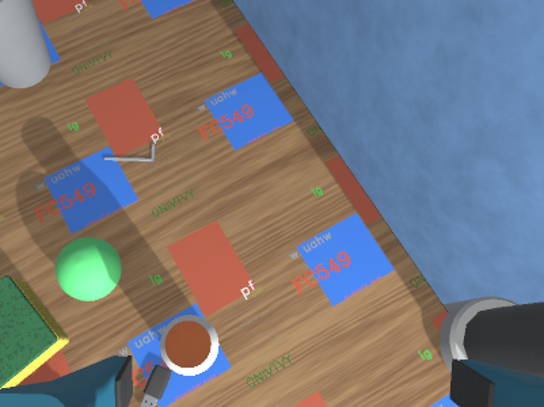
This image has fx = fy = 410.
For the plug, what's the left/right correction for the gripper (mm)? Tell me briefly.
77 millimeters left.
For the hex key, what's the left/right correction for the gripper (mm)? Tell me briefly.
106 millimeters left.
For the spot at pixel [83, 156], what's the left/right correction for the gripper (mm)? Tell me briefly.
159 millimeters left.
For the bottle, what's the left/right correction for the gripper (mm)? Tell me briefly.
42 millimeters left.
For the ball, what's the left/right correction for the gripper (mm)? Tell me briefly.
129 millimeters left.
For the spot at pixel [182, 346], what's the left/right correction for the gripper (mm)? Tell me briefly.
46 millimeters left.
